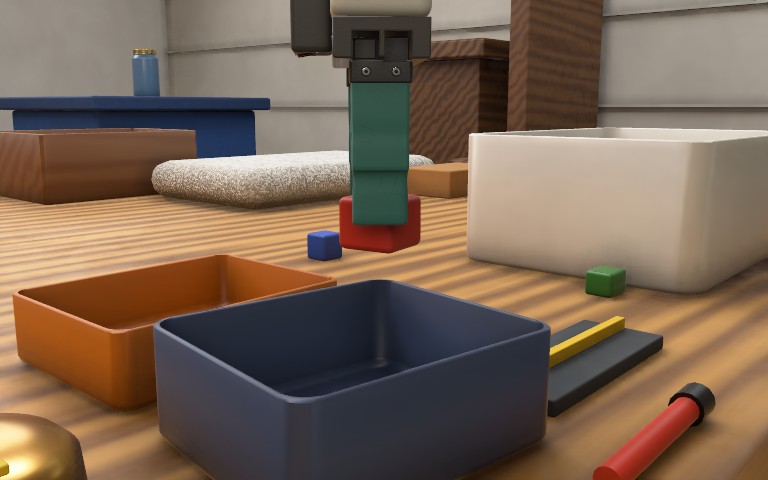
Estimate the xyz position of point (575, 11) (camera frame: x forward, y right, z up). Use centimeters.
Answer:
(278.6, 72.8, 86.8)

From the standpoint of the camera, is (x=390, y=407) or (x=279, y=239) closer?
(x=390, y=407)

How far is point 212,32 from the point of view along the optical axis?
15.408ft

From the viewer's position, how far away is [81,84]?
4.63 meters

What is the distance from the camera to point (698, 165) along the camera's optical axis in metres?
0.74

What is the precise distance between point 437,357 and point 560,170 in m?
0.40

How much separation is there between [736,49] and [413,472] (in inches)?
108.81

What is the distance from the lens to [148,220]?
126.3cm

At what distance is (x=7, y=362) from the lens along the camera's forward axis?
1.841ft

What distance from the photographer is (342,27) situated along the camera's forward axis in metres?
0.35

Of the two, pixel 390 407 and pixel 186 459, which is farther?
pixel 186 459

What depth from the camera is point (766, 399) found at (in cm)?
49.2

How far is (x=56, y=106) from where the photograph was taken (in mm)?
2626

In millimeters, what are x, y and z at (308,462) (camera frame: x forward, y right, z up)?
(316, -33, -96)

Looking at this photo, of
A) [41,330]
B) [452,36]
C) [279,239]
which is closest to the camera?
[41,330]

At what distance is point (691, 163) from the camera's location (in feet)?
2.42

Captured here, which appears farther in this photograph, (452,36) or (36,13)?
(36,13)

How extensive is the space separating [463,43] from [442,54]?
10.6 cm

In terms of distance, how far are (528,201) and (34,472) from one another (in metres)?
0.68

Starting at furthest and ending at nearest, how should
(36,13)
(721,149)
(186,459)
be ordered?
(36,13), (721,149), (186,459)

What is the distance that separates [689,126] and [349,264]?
231.0 cm

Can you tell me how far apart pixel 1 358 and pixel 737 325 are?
622 millimetres

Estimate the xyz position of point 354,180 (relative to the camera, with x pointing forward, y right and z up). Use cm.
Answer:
(38.1, -1.5, 3.1)
